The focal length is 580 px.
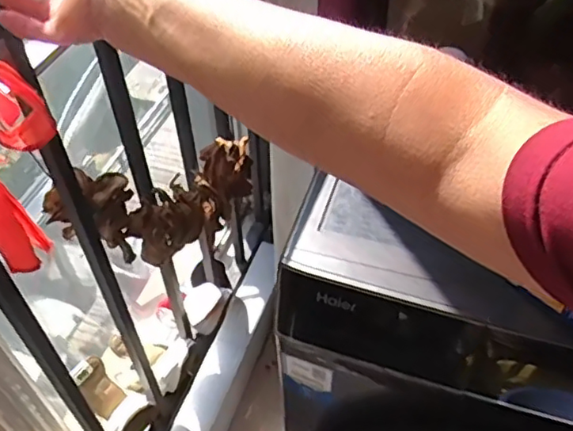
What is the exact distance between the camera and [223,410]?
4.199ft

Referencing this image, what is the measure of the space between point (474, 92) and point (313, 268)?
33.9 cm

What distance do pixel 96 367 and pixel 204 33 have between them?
0.81 metres

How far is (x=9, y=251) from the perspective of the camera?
21.68 inches

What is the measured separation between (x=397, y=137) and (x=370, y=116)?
1.7 cm

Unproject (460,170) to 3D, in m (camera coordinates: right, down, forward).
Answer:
(0.076, -0.019, 0.253)

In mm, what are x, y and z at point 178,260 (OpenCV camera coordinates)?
(-234, 97, 1260)

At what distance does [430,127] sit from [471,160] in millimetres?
24

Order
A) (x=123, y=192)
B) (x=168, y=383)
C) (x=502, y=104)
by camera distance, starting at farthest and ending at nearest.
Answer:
1. (x=168, y=383)
2. (x=123, y=192)
3. (x=502, y=104)

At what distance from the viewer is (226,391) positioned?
129.7 centimetres

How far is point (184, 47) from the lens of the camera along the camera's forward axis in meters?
0.32

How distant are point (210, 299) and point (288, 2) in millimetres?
544

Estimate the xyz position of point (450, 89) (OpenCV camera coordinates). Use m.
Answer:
(0.073, -0.056, 0.259)

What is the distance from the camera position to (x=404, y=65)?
26.9cm

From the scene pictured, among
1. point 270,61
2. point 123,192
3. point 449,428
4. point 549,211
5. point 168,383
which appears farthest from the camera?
point 168,383

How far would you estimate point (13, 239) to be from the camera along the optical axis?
0.55 metres

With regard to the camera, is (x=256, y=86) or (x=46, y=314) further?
(x=46, y=314)

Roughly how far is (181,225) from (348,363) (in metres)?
0.32

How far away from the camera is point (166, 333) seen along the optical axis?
1.22 meters

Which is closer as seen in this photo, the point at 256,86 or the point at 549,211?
the point at 549,211

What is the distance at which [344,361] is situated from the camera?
0.62 meters

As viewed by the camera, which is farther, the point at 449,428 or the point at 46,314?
the point at 46,314

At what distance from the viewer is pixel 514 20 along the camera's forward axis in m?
0.69
